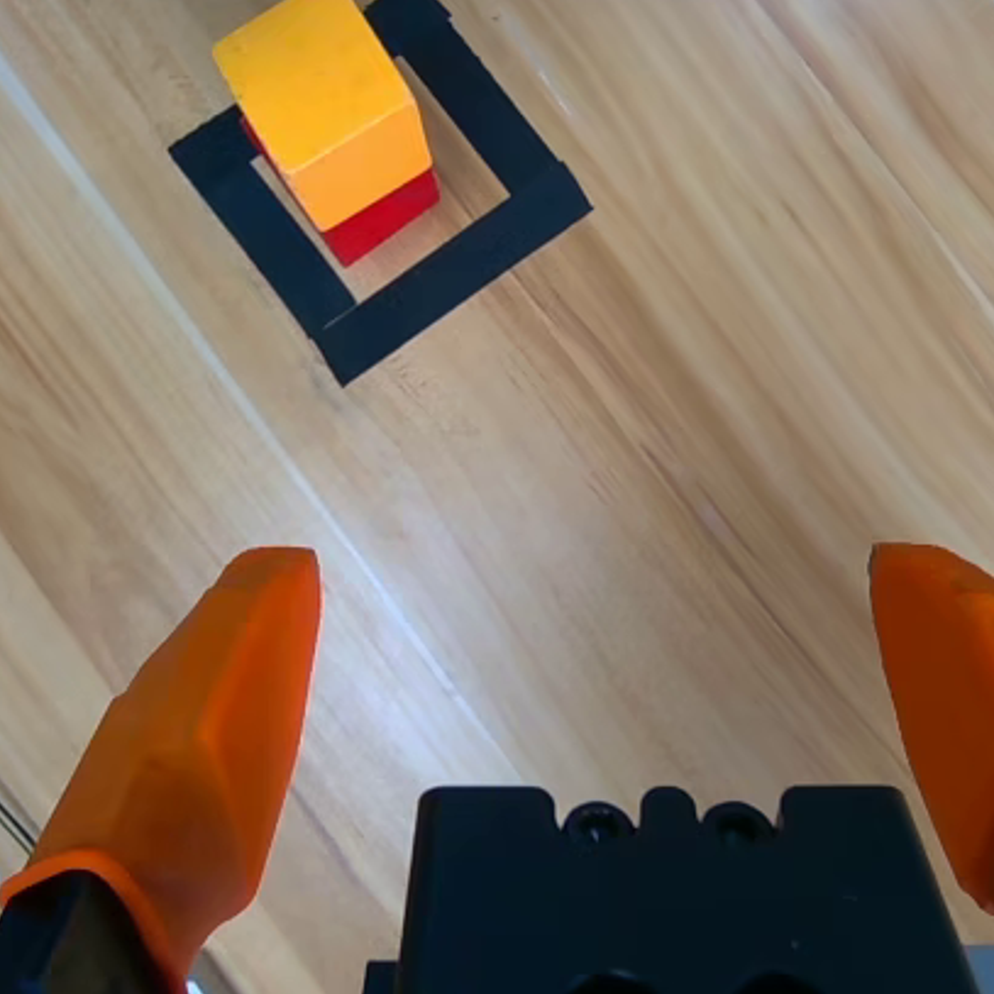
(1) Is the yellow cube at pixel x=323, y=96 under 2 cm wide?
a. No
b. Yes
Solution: a.
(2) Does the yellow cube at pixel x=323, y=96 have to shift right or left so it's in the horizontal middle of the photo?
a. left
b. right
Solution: b.
